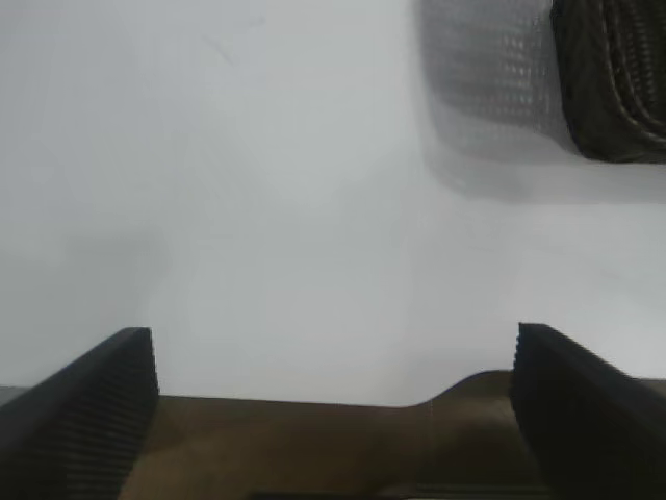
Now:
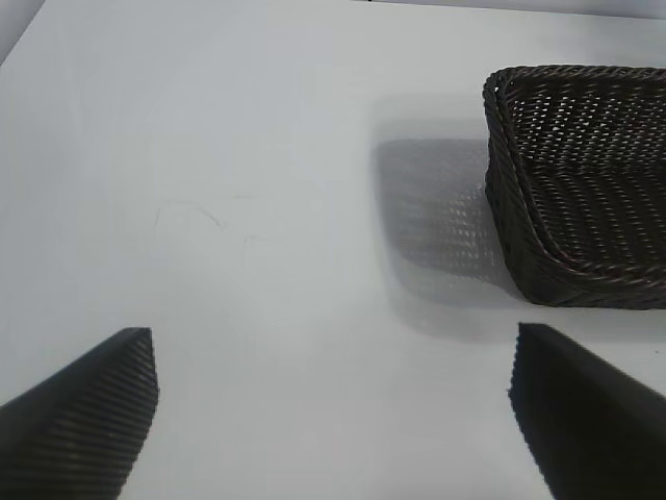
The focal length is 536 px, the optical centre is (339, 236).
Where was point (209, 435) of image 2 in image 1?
[231, 300]
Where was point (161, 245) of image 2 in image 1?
[163, 84]
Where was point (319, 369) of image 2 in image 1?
[345, 232]
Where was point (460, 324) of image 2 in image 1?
[503, 183]
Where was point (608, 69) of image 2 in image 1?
out of view
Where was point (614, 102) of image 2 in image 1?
out of view
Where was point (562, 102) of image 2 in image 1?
out of view
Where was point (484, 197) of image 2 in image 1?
[547, 22]
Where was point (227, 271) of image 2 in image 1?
[240, 118]
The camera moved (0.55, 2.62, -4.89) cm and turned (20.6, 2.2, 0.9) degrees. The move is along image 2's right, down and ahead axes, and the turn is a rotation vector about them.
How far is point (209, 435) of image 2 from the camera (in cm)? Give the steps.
Match in image 1: (231, 300)
Lens distortion: small
Without the rotation = (231, 300) rotated by (-20.6, -2.2, -0.9) degrees = (198, 518)
Shift in y = 518 - 435 = 83 px
Pixels from centre = 518 - 236 = 282 px
Depth = (focal length * move down - pixels from centre * move ahead) / shift = (536 * 2.62 - 282 * (-4.89)) / 83 = (1404.32 - (-1378.98)) / 83 = 2783.3 / 83 = 33.5 cm
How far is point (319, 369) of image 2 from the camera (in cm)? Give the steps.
Match in image 1: (345, 232)
Lens distortion: small
Without the rotation = (345, 232) rotated by (-20.6, -2.2, -0.9) degrees = (325, 433)
Shift in y = 433 - 369 = 64 px
Pixels from centre = 433 - 236 = 197 px
Depth = (focal length * move down - pixels from centre * move ahead) / shift = (536 * 2.62 - 197 * (-4.89)) / 64 = (1404.32 - (-963.33)) / 64 = 2367.65 / 64 = 37.0 cm
